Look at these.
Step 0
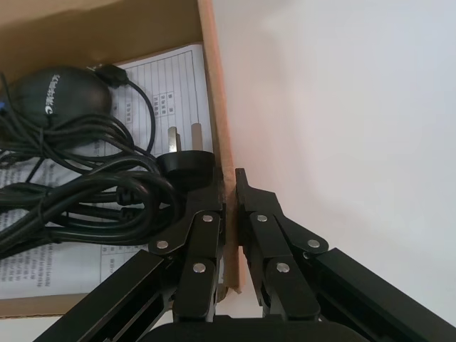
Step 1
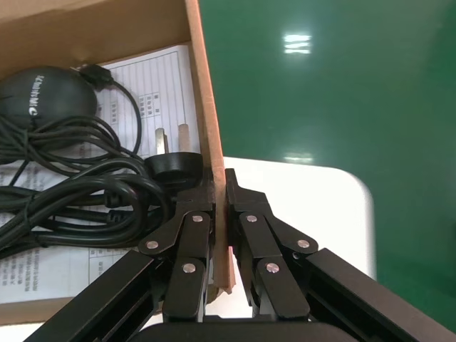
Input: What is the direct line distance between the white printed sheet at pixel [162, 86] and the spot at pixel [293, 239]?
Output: 7.0 inches
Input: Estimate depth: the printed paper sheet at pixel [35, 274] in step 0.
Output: 8.0 inches
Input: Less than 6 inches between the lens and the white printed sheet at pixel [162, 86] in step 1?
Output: no
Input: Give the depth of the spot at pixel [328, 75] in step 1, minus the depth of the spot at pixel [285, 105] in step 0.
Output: 38.4 inches
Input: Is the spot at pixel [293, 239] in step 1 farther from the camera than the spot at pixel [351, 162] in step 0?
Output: no
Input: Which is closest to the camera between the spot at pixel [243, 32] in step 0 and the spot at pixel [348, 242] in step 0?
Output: the spot at pixel [348, 242] in step 0
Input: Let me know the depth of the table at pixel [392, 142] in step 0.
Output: 7.6 inches
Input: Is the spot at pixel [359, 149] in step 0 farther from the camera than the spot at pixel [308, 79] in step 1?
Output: no
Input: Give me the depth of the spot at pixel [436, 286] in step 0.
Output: 6.8 inches
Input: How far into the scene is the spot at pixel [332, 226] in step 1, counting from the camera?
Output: 15.1 inches
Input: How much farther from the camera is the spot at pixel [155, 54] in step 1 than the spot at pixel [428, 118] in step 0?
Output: 2.4 inches
